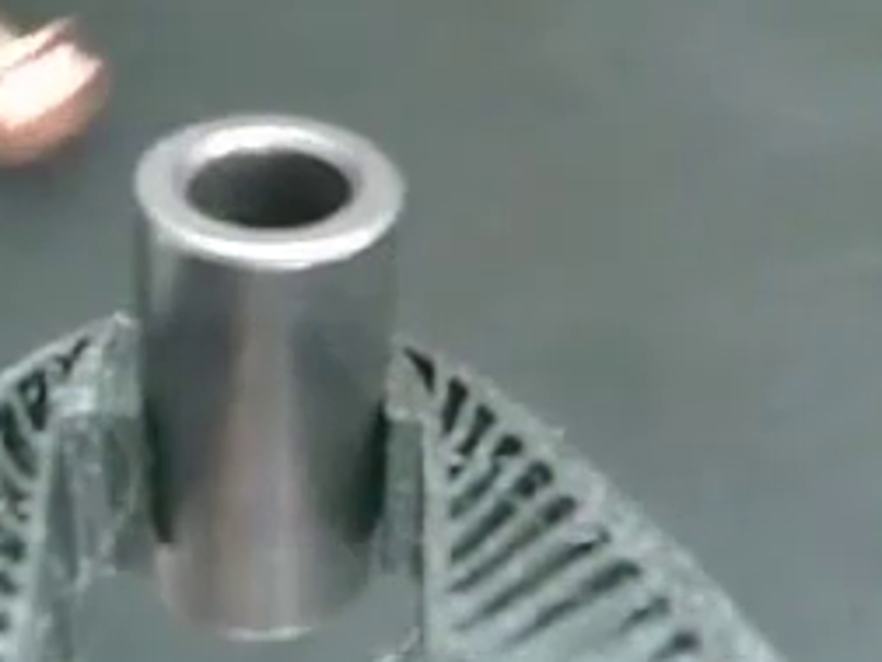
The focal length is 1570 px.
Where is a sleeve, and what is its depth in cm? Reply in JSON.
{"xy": [267, 327], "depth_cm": 10.8}
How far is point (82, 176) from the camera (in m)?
0.245
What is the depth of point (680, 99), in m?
0.242
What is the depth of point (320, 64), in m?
0.246
